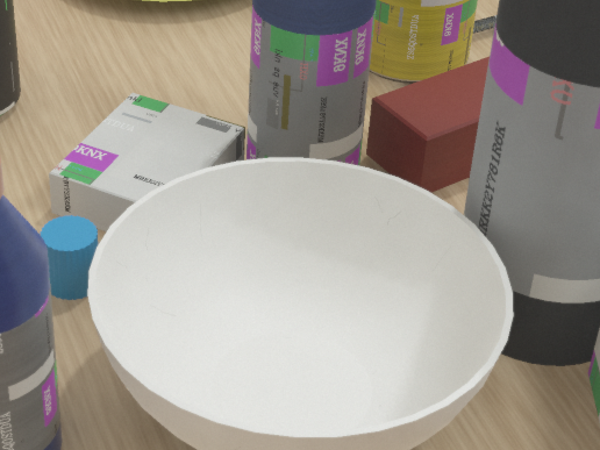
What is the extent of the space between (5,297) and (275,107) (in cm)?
23.0

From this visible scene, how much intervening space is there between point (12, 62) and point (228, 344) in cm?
23.7

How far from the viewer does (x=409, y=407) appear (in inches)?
24.49

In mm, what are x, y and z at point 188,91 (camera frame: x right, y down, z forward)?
(-67, -80, 834)

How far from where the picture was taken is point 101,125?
753 millimetres

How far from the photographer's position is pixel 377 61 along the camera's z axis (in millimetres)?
847

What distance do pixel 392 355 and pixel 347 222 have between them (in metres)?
0.069

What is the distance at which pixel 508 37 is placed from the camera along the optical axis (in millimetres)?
587

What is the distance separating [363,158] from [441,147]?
5.7cm

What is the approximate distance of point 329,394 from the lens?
635mm

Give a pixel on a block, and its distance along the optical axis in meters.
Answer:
(429, 127), 0.745 meters

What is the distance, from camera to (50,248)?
0.664 metres

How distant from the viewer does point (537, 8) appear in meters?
0.564

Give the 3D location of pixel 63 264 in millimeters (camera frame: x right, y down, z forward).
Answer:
(-115, 19, 668)

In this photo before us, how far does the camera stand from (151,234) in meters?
0.645

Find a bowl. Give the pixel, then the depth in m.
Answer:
(299,312), 0.674 m
